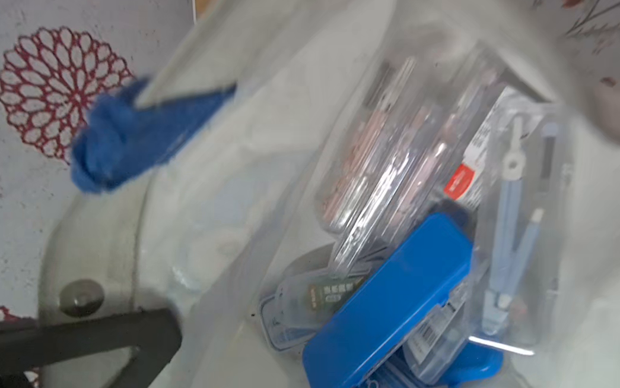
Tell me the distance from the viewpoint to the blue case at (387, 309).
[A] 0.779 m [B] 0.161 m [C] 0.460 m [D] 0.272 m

[D] 0.272 m

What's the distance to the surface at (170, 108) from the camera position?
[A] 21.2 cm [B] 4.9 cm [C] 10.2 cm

[C] 10.2 cm

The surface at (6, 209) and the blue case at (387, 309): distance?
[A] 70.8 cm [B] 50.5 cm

[B] 50.5 cm

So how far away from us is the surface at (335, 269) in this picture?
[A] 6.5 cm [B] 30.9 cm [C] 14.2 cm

[B] 30.9 cm

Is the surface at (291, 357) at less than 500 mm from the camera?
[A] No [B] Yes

[B] Yes

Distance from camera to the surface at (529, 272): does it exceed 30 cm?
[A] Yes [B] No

[B] No

